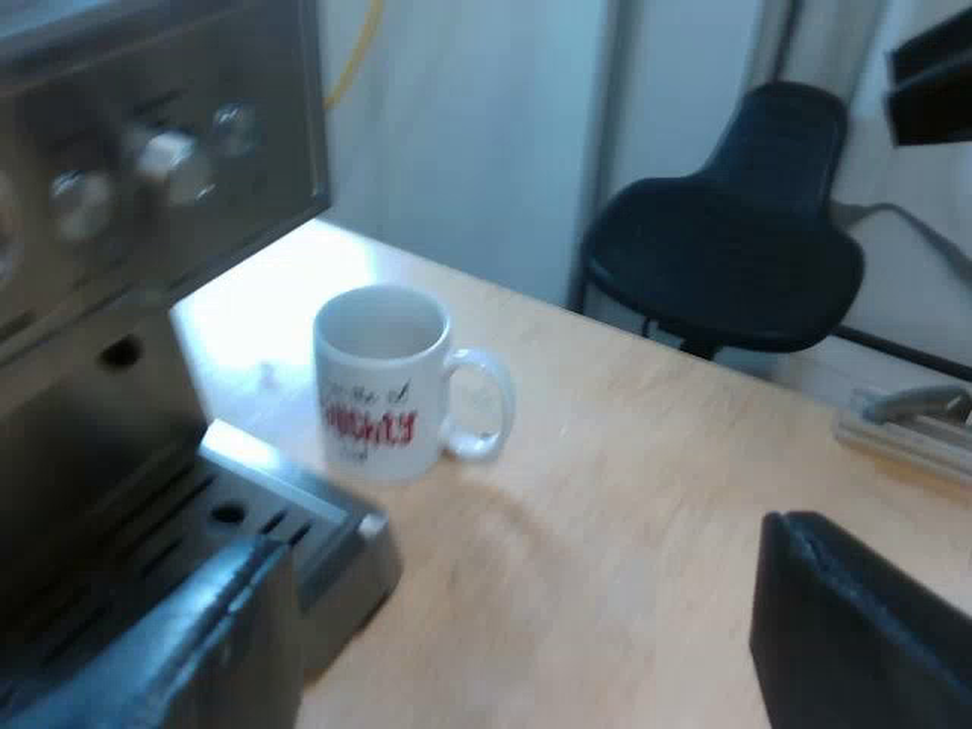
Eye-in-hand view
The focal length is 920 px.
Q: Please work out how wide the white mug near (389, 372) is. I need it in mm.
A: approximately 109 millimetres
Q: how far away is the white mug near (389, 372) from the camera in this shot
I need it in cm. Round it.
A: approximately 50 centimetres
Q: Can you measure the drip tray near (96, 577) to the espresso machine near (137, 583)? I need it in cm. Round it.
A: approximately 2 centimetres
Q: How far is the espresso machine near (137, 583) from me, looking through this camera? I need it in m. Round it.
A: approximately 0.43 metres
